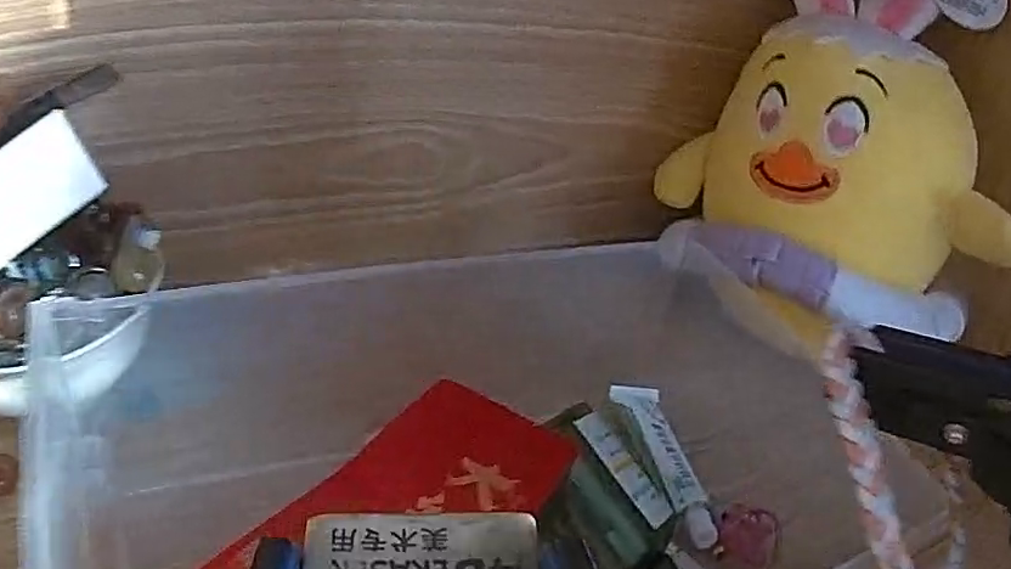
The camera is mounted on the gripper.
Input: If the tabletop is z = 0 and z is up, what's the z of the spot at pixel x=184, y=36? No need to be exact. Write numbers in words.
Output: thirteen centimetres
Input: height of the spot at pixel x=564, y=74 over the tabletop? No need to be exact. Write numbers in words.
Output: ten centimetres
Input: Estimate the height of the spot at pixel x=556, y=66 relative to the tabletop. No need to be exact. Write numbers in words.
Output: eleven centimetres
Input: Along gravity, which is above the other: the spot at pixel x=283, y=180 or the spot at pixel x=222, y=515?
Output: the spot at pixel x=283, y=180
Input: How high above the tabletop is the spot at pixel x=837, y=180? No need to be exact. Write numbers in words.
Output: eleven centimetres
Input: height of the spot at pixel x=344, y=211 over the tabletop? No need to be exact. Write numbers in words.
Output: three centimetres
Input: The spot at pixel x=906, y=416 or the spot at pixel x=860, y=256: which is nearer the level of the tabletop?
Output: the spot at pixel x=860, y=256
